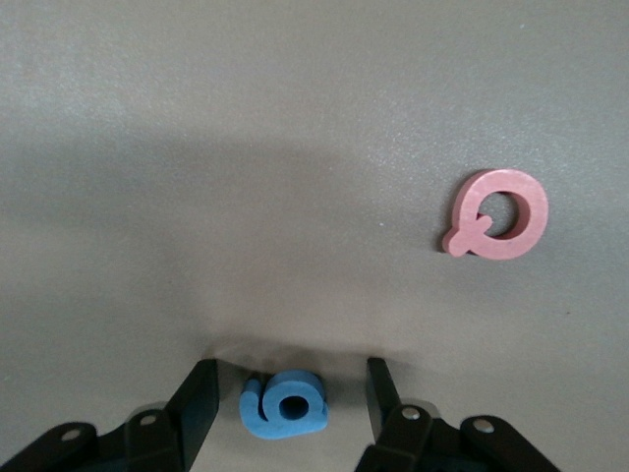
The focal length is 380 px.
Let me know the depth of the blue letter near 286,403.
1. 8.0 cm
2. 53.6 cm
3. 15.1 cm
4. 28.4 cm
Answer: 3.
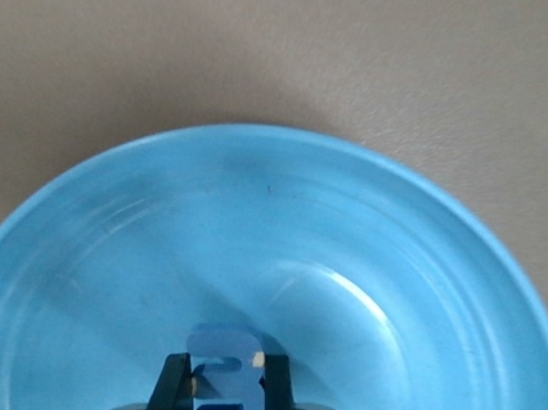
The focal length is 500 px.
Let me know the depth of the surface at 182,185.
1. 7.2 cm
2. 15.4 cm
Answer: 2.
